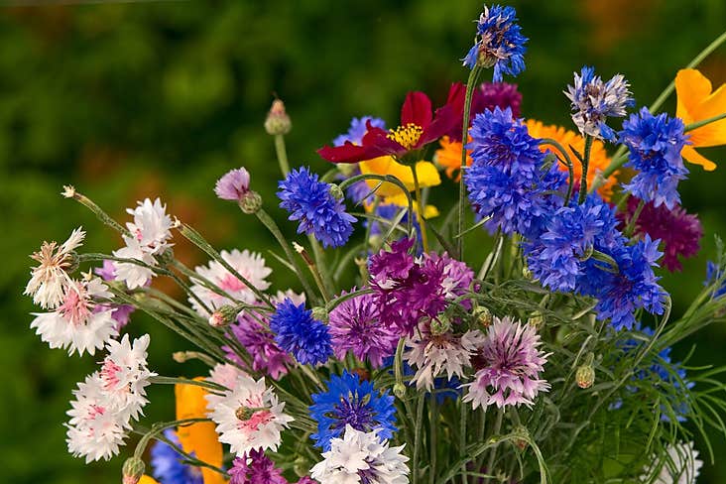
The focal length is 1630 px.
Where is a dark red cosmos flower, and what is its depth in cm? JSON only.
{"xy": [408, 129], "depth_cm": 73.9}
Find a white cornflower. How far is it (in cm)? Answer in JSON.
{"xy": [361, 471], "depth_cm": 69.0}
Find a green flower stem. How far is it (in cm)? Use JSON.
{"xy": [464, 153], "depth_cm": 71.9}
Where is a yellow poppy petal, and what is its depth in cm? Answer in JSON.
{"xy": [199, 433], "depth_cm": 78.6}
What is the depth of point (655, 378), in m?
0.789
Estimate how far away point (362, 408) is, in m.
0.700
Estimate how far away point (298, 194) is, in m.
0.694
